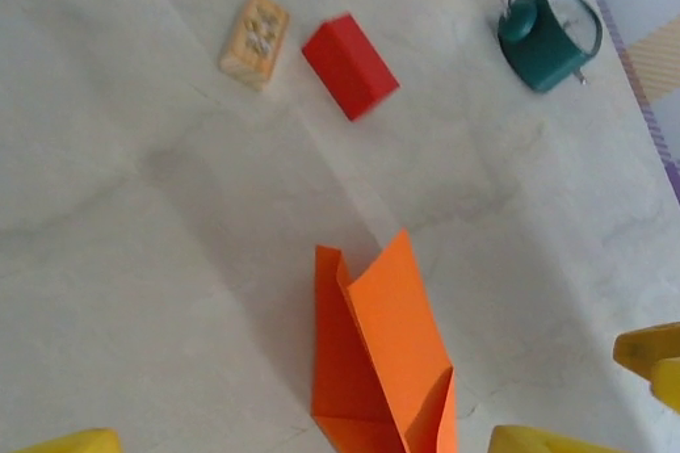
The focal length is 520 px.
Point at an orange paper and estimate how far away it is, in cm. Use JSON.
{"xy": [402, 410], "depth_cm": 25.7}
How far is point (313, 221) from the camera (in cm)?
30.5
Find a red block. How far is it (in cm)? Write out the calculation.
Pixel: (340, 54)
Opposite edges: (320, 25), (376, 104)
Apparent size = √((376 - 320)² + (104 - 25)²) = 97 px
True size ≈ 6.1 cm
Depth = focal length × true size / apparent size = 520 × 6.1 / 97 = 32.7 cm
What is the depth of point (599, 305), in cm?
44.2
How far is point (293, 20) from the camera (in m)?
0.350
